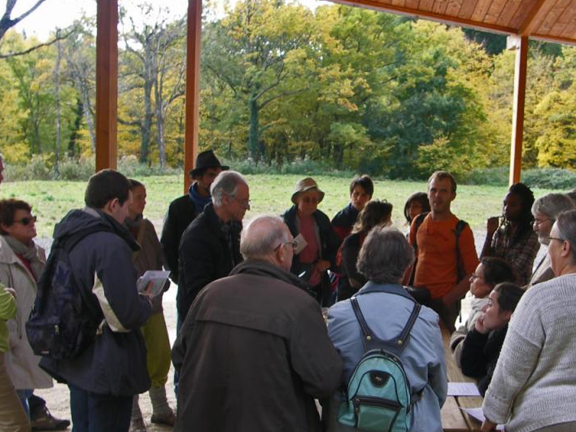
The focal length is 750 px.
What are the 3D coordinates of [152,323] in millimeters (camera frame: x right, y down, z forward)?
(-838, 674, 4779)

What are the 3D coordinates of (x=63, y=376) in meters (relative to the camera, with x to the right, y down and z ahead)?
(-0.93, 0.67, 3.20)

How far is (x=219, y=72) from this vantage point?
2147 cm

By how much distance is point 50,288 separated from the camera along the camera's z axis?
10.5ft

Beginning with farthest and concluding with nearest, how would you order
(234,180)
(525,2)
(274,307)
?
1. (525,2)
2. (234,180)
3. (274,307)

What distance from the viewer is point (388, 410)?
2.42 m

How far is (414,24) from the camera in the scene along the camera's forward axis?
77.8 feet

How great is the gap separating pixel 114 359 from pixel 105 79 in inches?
95.5

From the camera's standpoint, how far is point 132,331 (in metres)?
3.23

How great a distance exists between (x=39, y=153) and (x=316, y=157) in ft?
26.2

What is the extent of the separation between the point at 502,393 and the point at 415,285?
8.18 ft

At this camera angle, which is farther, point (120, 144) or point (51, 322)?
point (120, 144)

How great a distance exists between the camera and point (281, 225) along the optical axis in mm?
2700

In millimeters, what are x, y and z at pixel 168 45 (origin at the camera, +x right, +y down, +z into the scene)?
(-3174, -4594, 21263)

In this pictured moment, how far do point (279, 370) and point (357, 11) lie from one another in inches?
863

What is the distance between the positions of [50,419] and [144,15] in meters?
17.6

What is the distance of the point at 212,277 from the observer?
168 inches

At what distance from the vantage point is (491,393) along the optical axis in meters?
2.68

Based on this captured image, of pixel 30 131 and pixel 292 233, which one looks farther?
pixel 30 131

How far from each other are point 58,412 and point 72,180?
16824 millimetres

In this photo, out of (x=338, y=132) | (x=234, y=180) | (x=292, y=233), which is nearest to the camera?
(x=234, y=180)

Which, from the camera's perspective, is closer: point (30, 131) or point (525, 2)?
point (525, 2)

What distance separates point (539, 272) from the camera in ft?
11.7
